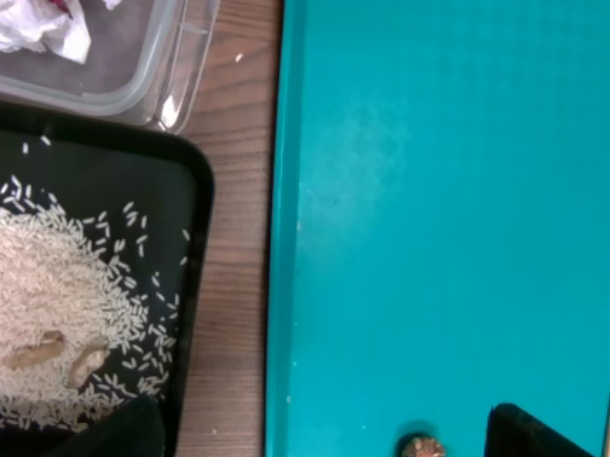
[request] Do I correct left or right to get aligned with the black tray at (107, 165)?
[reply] Left.
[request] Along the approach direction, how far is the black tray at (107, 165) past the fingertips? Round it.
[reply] 7 inches.
